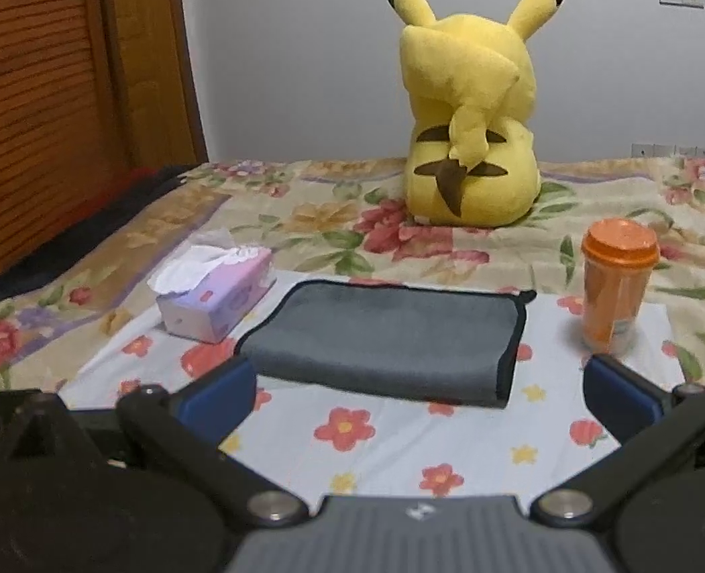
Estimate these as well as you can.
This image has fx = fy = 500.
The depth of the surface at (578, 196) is 0.9 m.
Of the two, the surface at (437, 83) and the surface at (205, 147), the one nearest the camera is the surface at (437, 83).
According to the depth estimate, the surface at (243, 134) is 2.1 m from the camera.
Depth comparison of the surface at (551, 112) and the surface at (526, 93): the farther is the surface at (551, 112).
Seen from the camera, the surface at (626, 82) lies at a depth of 1.4 m.
